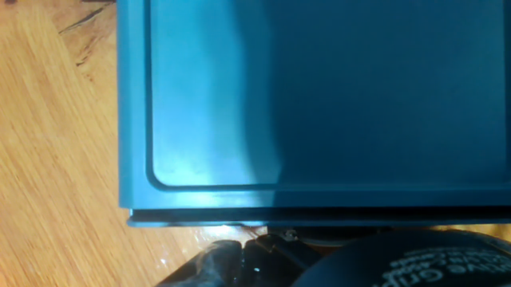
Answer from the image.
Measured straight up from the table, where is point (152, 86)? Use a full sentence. Point (152, 86) is 7.3 centimeters above the table.
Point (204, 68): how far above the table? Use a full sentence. Point (204, 68) is 7.2 centimeters above the table.
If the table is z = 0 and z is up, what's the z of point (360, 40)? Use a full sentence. Point (360, 40) is 7.1 centimeters above the table.
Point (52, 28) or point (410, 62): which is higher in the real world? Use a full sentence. Of point (52, 28) and point (410, 62), point (410, 62) is higher.
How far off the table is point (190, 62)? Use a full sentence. Point (190, 62) is 7.2 centimeters above the table.
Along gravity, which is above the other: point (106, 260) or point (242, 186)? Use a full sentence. The one that's higher is point (242, 186).
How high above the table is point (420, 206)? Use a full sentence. Point (420, 206) is 7.5 centimeters above the table.
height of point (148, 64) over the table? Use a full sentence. Measured up from the table, point (148, 64) is at 7.3 centimeters.
